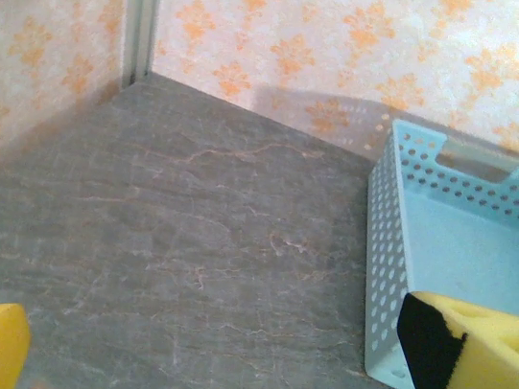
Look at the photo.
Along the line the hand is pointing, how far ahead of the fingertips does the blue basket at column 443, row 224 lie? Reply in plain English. 11.9 inches.
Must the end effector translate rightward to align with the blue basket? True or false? True
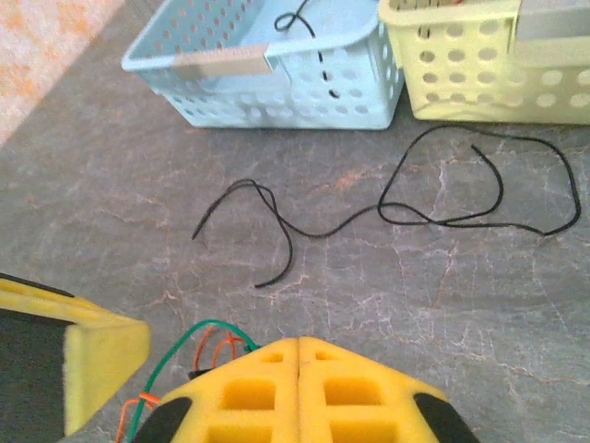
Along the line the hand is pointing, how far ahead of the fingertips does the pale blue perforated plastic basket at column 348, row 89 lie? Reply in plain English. 6.7 inches.
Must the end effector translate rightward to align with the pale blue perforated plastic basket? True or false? True
